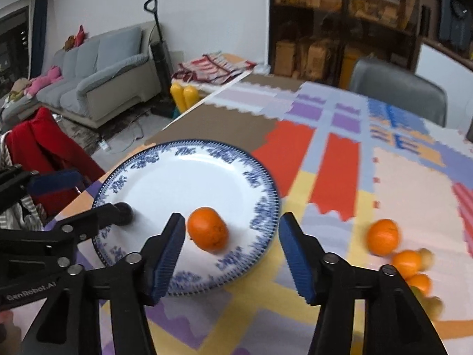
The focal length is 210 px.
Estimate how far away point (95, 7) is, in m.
1.799
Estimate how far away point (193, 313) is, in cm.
14.4
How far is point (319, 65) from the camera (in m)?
1.113
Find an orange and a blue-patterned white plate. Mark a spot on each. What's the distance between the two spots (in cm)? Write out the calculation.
Orange: at (208, 231), depth ≈ 16.5 cm
Blue-patterned white plate: at (181, 177), depth ≈ 26.6 cm
Difference across the image ≈ 5.8 cm
Depth difference = 26.6 − 16.5 = 10.1 cm
Straight-line distance = √(difference across the image² + depth difference²) = √(5.8² + 10.1²) = 11.6 cm
